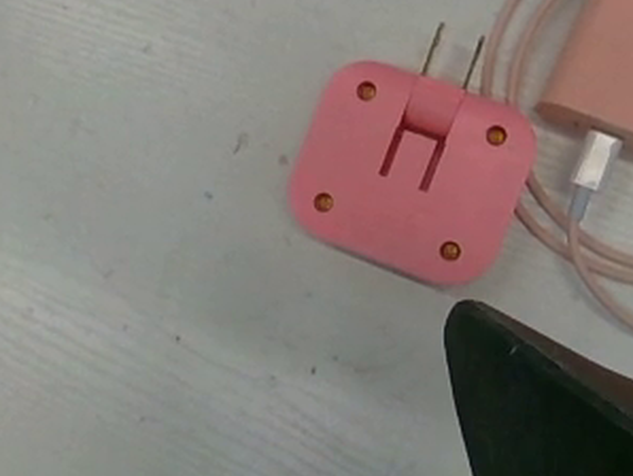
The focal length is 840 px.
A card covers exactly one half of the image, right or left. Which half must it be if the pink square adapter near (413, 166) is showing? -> left
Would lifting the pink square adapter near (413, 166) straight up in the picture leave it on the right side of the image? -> yes
